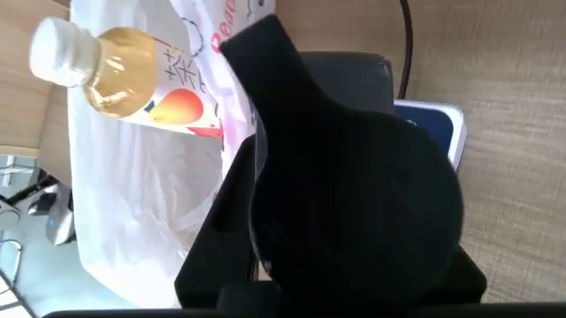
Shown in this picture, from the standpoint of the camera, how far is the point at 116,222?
0.28 metres

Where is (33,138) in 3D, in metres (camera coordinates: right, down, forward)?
(-0.515, -0.041, 0.589)

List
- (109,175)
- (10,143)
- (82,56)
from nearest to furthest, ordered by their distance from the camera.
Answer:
(82,56) < (109,175) < (10,143)

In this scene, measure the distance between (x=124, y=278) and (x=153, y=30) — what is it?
0.27 metres

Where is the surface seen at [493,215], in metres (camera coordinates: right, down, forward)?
(0.144, 0.040, 0.195)

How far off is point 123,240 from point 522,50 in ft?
1.22

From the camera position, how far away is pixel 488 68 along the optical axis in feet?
0.68

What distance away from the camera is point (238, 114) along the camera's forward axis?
234mm

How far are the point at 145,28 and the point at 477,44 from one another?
322mm

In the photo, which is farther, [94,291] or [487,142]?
[94,291]

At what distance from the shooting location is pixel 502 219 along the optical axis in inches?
7.57

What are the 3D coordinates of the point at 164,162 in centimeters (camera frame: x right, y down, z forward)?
(-14.4, 0.6, 35.2)

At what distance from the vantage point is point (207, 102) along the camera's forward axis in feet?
0.80

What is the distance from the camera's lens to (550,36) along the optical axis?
7.54 inches

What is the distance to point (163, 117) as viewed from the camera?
0.755 ft

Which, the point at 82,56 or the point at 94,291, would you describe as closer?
the point at 82,56

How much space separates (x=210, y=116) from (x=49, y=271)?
2516 millimetres

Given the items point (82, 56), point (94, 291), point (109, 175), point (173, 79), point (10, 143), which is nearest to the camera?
point (82, 56)

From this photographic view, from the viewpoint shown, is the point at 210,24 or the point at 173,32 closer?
the point at 210,24

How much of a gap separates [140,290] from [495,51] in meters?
0.35

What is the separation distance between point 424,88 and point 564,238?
13.2cm

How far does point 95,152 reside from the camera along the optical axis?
0.29m

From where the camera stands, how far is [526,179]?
0.19 metres
